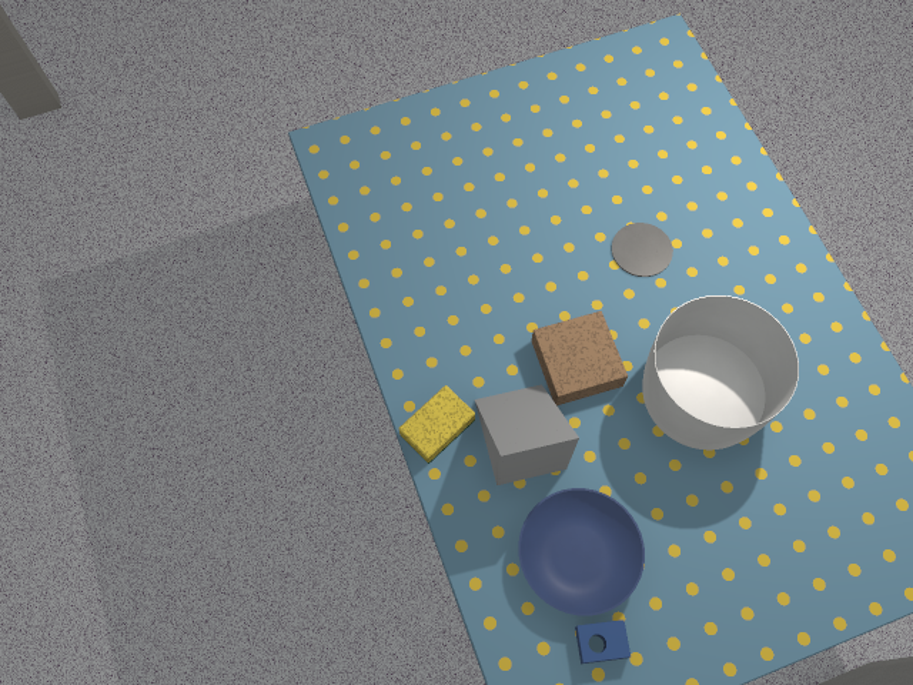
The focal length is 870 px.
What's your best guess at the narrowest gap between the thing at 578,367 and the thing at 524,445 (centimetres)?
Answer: Around 0.8 centimeters
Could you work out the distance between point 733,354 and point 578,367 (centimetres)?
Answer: Around 24.3 centimeters
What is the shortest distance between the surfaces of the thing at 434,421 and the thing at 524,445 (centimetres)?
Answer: Around 0.7 centimeters
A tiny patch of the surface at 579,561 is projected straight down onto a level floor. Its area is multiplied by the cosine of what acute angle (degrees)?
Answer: Around 0 degrees
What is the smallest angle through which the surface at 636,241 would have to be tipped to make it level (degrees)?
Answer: Around 0 degrees
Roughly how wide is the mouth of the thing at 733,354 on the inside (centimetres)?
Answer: Around 19.0 centimeters
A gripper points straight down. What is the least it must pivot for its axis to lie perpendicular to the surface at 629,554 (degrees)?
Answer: Around 39 degrees
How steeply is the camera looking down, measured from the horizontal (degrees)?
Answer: Around 67 degrees
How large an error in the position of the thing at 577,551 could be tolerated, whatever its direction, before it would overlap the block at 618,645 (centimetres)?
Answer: Around 1.2 centimeters
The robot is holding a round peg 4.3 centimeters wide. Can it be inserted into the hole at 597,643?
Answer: No
